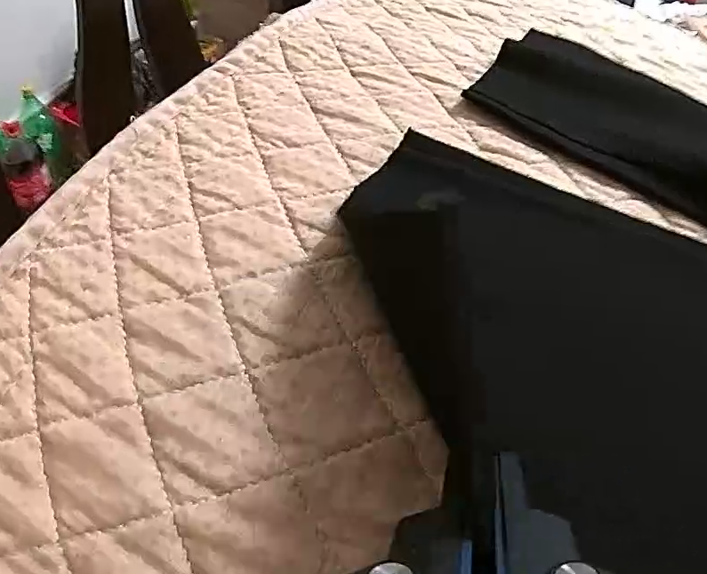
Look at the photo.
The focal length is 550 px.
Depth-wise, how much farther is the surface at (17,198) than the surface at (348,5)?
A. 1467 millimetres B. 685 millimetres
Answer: B.
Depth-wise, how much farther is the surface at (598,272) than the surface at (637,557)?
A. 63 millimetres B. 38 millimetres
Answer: A.
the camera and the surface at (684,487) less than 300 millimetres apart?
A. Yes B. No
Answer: A.
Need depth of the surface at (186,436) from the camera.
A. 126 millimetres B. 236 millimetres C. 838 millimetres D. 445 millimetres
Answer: A.
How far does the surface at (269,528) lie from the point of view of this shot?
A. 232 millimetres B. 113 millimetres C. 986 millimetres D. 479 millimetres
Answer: B.
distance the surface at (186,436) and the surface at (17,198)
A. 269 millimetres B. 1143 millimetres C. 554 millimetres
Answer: B.
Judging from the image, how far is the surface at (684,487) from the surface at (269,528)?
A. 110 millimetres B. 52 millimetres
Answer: A.
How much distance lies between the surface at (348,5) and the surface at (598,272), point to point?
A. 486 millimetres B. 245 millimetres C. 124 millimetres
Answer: B.
